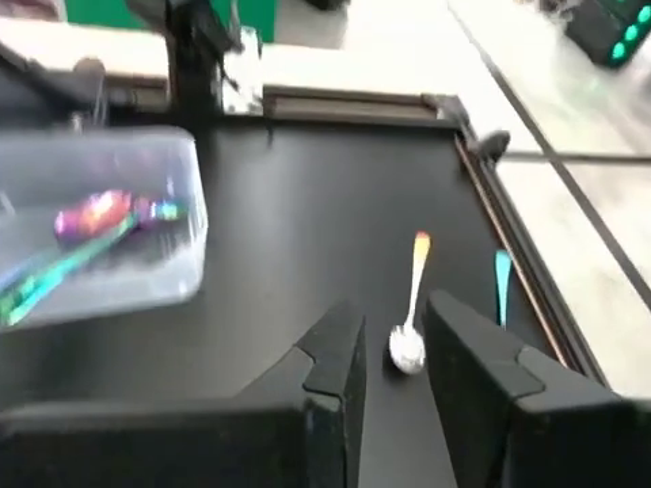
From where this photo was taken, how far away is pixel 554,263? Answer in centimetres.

172 centimetres.

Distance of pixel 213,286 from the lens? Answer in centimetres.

42 centimetres.

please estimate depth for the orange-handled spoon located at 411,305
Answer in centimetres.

44 centimetres.

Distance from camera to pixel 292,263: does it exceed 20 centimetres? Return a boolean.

True

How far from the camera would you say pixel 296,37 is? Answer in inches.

97 inches.

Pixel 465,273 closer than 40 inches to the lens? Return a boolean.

True

